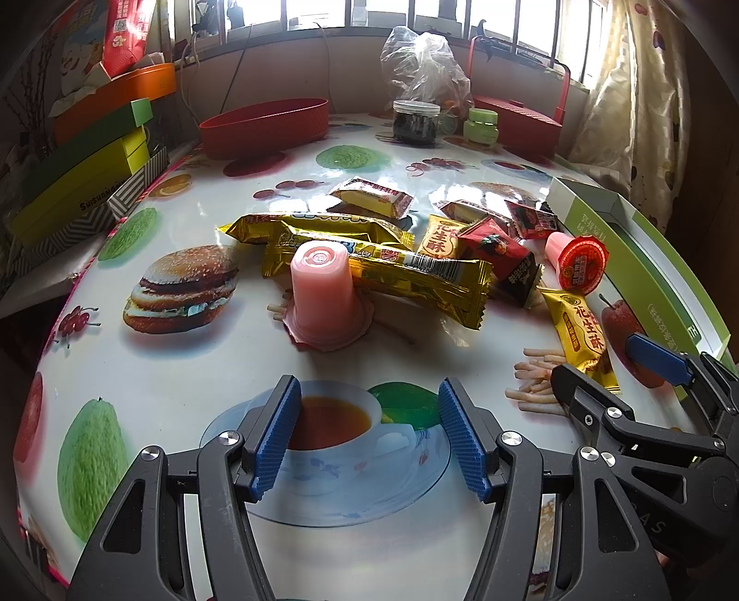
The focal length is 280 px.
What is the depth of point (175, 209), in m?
0.238
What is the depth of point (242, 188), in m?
0.257
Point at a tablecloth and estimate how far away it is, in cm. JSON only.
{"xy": [185, 370], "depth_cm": 12.7}
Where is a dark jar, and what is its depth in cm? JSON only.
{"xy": [414, 123], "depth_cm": 34.0}
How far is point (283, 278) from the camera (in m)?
0.172
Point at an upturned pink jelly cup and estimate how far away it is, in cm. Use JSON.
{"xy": [321, 296], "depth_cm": 12.4}
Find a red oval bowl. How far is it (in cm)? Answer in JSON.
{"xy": [266, 127], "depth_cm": 29.8}
